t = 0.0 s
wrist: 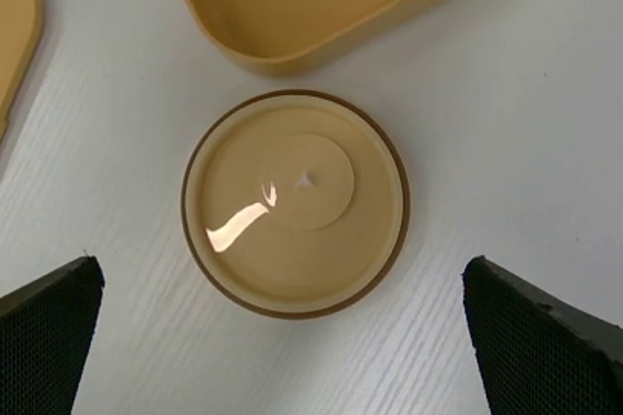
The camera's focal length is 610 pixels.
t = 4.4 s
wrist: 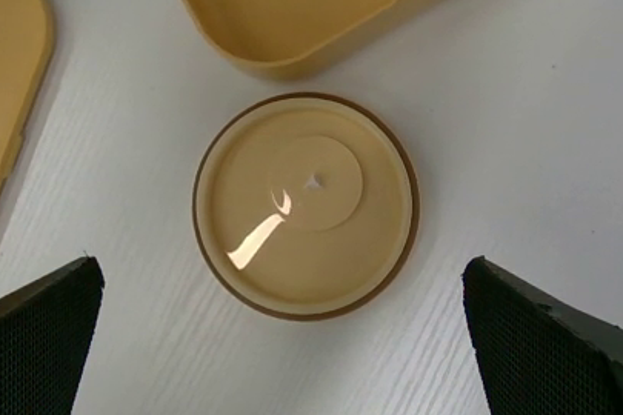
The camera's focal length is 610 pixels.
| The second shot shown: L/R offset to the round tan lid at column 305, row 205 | 1.0 cm to the right |
